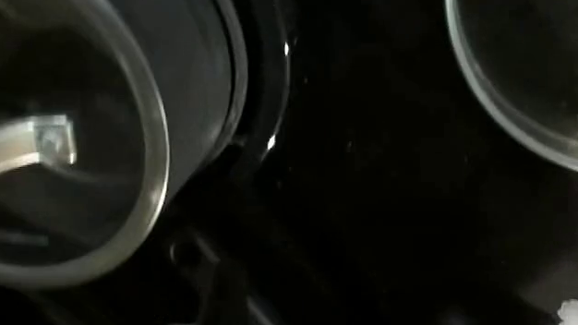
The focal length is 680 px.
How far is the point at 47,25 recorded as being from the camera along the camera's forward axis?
37.3cm

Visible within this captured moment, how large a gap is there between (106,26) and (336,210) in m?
0.205

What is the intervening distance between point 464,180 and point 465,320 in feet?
0.345

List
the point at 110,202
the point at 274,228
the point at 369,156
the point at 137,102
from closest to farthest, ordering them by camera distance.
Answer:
the point at 137,102 → the point at 110,202 → the point at 369,156 → the point at 274,228

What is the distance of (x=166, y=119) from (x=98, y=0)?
5.4 centimetres

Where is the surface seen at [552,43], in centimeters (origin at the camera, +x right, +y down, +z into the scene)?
(13.5, -6.0, 35.1)

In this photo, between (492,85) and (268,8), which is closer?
(492,85)

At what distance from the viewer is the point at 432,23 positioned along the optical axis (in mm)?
373

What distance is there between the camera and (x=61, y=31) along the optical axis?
14.75 inches

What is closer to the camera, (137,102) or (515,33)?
(137,102)

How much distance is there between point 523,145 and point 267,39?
0.521 ft

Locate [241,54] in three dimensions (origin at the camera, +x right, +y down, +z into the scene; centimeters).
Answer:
(-2.7, -6.0, 38.9)

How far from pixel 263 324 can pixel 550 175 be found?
191 millimetres

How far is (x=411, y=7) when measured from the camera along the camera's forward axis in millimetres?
373

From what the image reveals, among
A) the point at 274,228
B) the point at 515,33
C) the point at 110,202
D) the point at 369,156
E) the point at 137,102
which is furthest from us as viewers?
the point at 274,228

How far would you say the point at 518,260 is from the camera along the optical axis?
0.419m

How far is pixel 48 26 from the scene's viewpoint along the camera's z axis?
0.374 metres

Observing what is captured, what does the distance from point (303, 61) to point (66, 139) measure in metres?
0.157

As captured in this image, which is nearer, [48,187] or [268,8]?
[268,8]

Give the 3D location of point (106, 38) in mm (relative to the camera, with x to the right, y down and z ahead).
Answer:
(-73, -49, 279)

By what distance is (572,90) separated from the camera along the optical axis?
1.170 ft

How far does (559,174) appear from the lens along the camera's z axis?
1.285ft

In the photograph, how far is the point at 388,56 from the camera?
386 mm
